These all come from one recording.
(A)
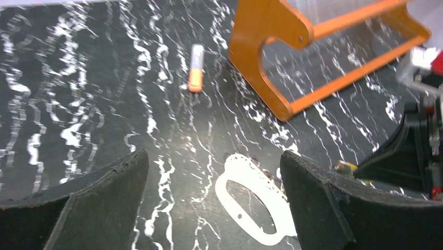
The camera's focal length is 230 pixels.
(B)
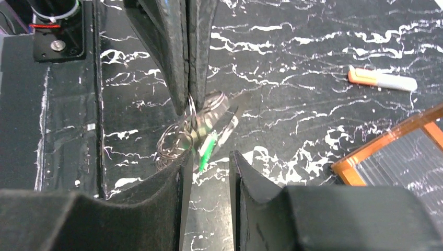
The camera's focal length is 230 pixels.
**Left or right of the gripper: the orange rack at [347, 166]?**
right

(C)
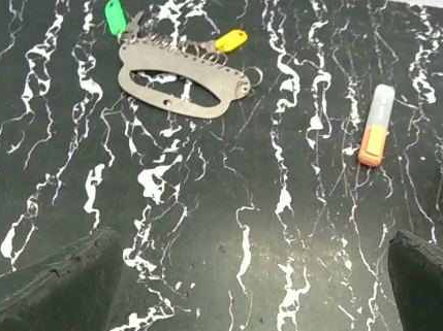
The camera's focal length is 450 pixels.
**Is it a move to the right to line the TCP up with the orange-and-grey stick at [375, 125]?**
yes

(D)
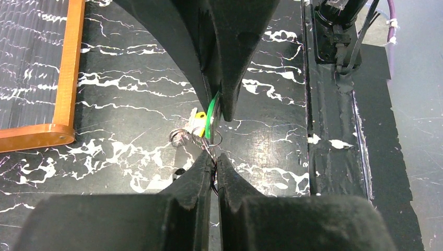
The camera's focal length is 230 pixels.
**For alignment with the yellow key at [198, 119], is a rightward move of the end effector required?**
no

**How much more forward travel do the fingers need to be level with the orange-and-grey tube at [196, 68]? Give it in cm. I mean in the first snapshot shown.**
around 28.7 cm

